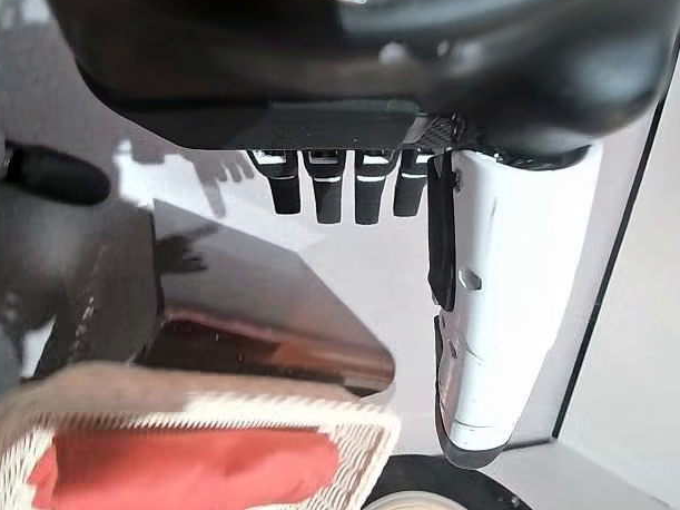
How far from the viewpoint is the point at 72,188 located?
534 mm

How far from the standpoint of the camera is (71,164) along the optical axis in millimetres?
530

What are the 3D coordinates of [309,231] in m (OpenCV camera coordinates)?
(-0.064, -0.051, 0.770)

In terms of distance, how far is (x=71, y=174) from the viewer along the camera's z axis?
530mm

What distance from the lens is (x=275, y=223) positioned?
2.379 feet

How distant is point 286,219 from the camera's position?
2.417 feet

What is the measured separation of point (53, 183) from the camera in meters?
0.520

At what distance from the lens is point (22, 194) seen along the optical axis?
51.5 cm

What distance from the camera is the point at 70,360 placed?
1.878 ft

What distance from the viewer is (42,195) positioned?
52.6 cm
